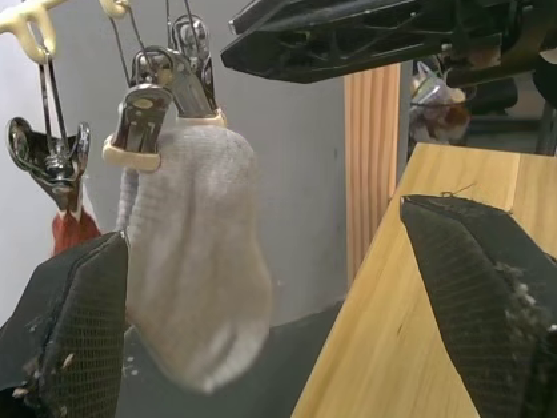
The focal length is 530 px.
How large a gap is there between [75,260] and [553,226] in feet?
1.266

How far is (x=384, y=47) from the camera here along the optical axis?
0.508ft

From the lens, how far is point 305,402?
1.061 ft

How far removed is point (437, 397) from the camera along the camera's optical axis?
0.330 m

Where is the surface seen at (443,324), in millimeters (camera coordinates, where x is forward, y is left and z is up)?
(94, -28, -20)

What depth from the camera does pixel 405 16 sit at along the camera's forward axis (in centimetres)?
14.8

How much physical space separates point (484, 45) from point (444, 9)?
0.73 inches

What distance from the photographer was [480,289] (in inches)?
3.09

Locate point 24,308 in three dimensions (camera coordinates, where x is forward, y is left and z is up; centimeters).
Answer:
(7.2, 3.6, -1.4)

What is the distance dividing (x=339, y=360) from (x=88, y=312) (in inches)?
11.41

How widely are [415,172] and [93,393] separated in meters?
0.426

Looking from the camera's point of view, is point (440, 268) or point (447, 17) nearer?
point (440, 268)

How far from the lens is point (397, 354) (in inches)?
13.85

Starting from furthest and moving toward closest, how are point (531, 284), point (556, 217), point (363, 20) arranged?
point (556, 217) → point (363, 20) → point (531, 284)

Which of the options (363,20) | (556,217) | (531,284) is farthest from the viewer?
(556,217)

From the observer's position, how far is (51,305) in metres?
0.072

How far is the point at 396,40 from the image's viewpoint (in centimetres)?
15.4

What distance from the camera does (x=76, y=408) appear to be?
0.069 m

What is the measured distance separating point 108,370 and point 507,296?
6.0cm

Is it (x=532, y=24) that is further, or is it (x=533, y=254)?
(x=532, y=24)

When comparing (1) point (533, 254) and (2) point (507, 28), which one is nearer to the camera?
(1) point (533, 254)

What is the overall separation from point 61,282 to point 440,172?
0.425 metres

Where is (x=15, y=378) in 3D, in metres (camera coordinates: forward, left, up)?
(0.061, 0.032, -0.021)
